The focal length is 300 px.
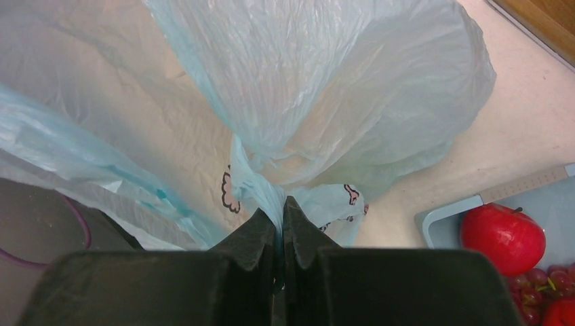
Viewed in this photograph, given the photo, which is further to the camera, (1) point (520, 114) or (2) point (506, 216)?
(1) point (520, 114)

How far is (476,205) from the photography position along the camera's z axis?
296mm

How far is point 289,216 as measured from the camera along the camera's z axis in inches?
4.23

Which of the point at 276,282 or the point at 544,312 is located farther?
the point at 544,312

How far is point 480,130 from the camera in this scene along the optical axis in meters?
0.372

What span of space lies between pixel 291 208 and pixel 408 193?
315 mm

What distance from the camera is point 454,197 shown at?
0.376m

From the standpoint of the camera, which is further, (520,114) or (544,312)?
(520,114)

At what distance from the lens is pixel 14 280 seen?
50.0 centimetres

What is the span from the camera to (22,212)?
1.636 ft

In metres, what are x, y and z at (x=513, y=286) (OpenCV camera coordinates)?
(0.265, 0.144, 0.337)

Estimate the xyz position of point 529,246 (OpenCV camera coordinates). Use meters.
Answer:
(0.249, 0.086, 0.297)

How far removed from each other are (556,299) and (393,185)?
20.7 cm

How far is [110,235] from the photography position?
46.6cm

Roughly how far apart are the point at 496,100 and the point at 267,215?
1.278ft

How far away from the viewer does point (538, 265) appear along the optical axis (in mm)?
353

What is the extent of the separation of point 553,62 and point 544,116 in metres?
0.067
